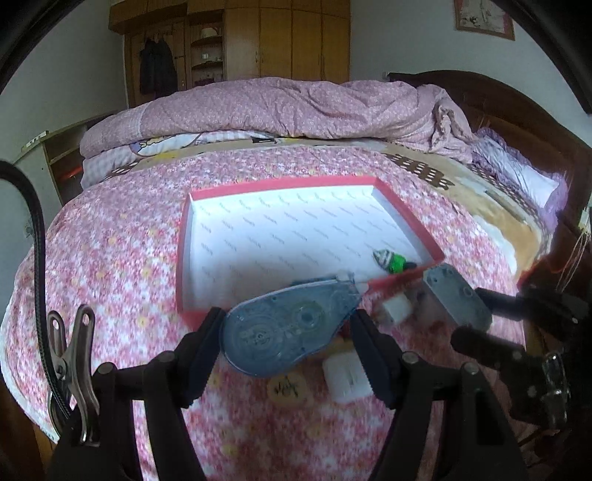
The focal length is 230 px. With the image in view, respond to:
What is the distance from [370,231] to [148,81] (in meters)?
3.572

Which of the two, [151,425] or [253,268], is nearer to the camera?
[151,425]

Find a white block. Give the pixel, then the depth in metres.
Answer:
[348, 377], 0.149 metres

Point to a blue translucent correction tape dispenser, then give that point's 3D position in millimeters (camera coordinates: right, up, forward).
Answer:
[289,329], at (1, -37, 105)

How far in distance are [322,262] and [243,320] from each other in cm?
15.2

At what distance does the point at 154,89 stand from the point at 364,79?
283.9cm

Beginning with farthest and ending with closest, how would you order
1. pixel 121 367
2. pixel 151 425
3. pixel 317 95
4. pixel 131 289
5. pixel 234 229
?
pixel 317 95
pixel 234 229
pixel 131 289
pixel 121 367
pixel 151 425

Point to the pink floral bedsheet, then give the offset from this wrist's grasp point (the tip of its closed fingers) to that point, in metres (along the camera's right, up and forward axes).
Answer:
(122, 259), offset (-0.203, 0.027, 0.097)

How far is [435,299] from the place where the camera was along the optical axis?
132 mm

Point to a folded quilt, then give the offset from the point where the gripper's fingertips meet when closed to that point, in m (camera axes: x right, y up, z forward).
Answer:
[296,107], offset (0.034, 0.546, 0.548)

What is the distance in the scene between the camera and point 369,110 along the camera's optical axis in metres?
0.621

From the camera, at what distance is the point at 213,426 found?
0.432 ft

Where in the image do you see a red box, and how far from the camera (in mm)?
[407,215], 278 mm

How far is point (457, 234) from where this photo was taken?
0.930 ft

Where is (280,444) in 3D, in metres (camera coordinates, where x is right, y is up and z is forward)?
(-0.005, -0.144, 0.127)

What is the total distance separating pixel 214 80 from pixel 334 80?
1.608 metres

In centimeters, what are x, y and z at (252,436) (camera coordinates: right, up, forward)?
(-2.6, -13.9, 13.0)

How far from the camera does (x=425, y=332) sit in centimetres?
19.4

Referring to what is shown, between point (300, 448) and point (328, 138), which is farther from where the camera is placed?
point (328, 138)

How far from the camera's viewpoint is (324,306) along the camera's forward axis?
0.374 feet

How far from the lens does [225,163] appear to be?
446 millimetres

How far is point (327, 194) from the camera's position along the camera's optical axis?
32.8 centimetres
